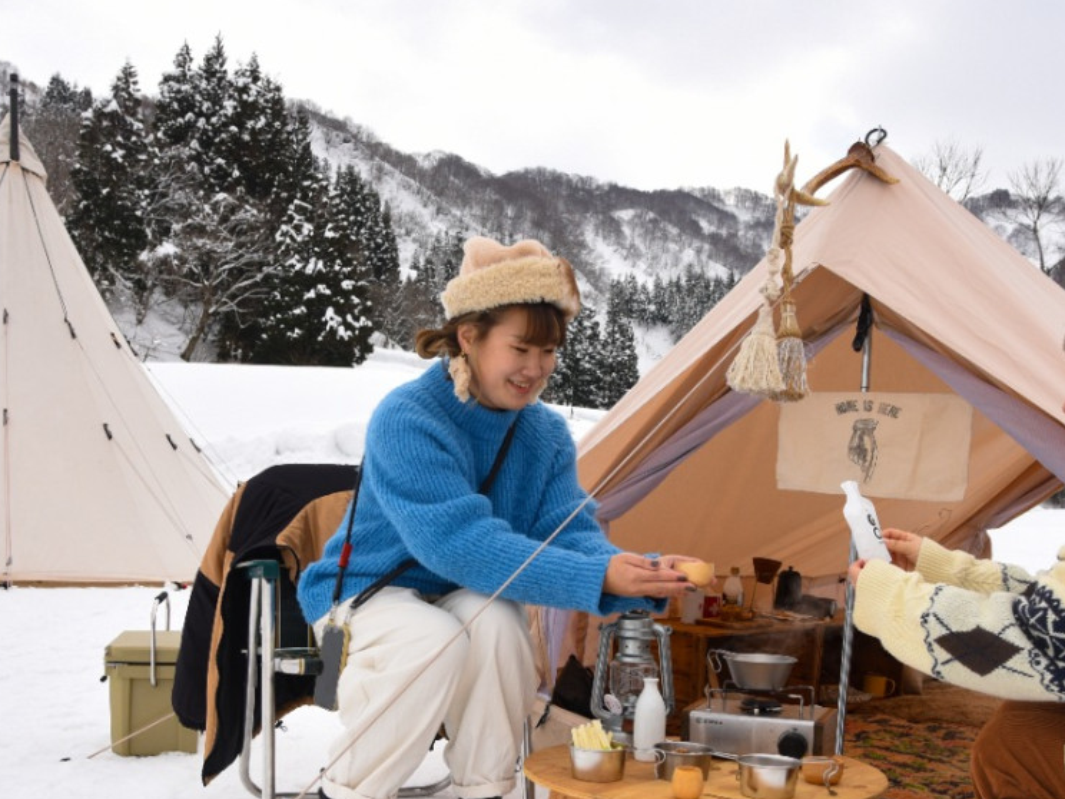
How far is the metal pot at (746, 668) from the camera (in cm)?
367.2
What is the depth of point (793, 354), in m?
2.908
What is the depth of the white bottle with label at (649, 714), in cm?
225.6
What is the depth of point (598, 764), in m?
2.104
